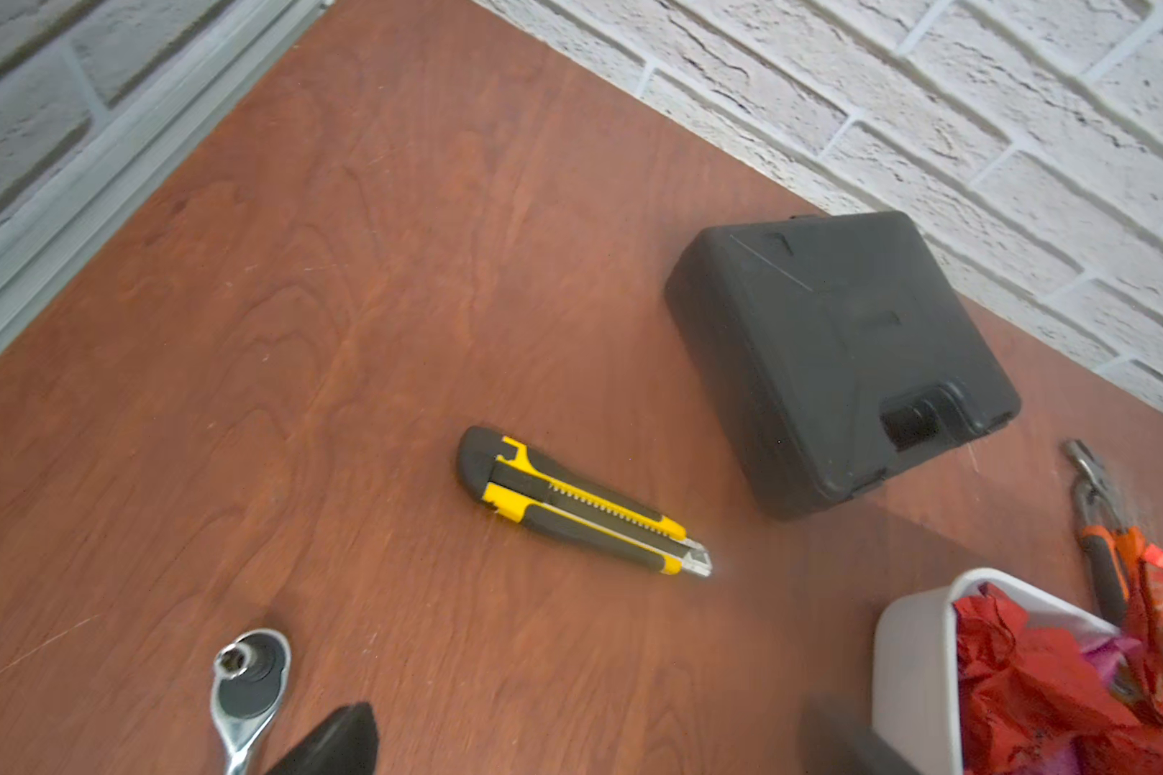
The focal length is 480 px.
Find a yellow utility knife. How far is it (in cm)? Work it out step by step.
Position in the image: (512, 477)
Edge pixels: (458, 450), (703, 577)
Size in the image = sqrt((703 - 458)^2 + (577 - 450)^2) = 276 px
Physical size: about 16.4 cm
Distance from the camera = focal length * physical size / size in the image = 480 * 16.4 / 276 = 28.5 cm
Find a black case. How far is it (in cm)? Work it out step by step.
Position in the image: (848, 367)
Edge pixels: (782, 221), (899, 472)
Size in the image = sqrt((899 - 782)^2 + (472 - 221)^2) = 277 px
Physical size: about 18.1 cm
Distance from the camera = focal length * physical size / size in the image = 480 * 18.1 / 277 = 31.4 cm
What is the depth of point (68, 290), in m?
0.25
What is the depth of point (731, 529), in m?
0.32
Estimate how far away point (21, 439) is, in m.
0.22
